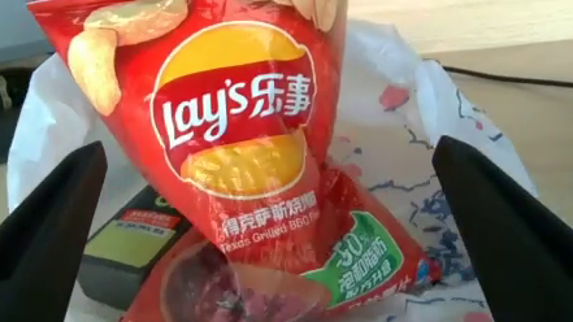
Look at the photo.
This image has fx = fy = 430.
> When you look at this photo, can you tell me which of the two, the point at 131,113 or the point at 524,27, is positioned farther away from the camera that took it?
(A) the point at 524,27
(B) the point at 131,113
(A) the point at 524,27
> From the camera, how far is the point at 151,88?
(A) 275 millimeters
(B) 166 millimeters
(B) 166 millimeters
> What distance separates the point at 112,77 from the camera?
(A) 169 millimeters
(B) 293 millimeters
(A) 169 millimeters
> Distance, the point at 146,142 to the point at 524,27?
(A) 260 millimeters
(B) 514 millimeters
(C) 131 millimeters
(B) 514 millimeters
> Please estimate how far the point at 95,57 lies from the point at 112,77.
10 millimeters
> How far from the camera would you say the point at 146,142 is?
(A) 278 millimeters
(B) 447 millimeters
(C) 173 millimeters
(C) 173 millimeters
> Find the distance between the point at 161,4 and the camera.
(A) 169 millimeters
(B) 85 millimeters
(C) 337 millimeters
(A) 169 millimeters
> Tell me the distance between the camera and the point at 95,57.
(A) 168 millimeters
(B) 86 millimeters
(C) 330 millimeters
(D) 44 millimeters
(A) 168 millimeters
